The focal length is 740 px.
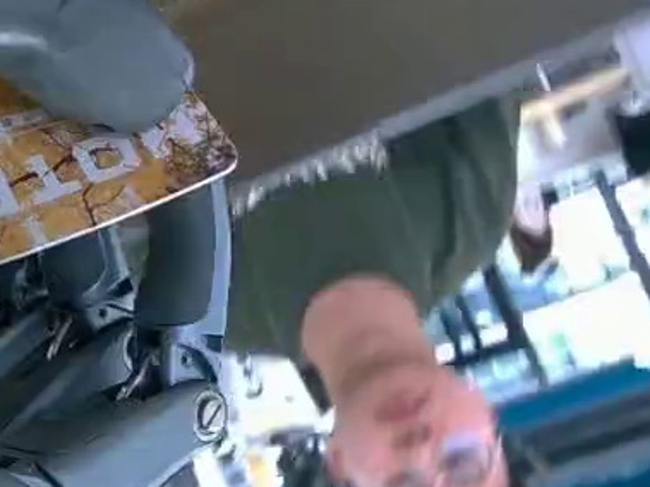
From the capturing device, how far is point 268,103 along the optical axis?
1.247 feet

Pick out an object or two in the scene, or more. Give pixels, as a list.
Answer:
- card (12,168)

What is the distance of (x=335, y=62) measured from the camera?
1.252 ft

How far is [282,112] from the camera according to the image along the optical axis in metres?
0.377

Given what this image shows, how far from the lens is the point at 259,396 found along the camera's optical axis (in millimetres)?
2024

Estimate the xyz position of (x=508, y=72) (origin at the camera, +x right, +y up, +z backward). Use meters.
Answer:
(0.080, 0.078, -0.364)

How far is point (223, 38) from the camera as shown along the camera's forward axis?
15.61 inches

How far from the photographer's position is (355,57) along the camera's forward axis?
381 mm

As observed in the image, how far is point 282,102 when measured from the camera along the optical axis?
37.9 centimetres

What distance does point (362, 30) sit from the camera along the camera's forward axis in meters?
0.385

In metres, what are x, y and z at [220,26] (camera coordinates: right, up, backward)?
(-0.057, 0.117, -0.399)
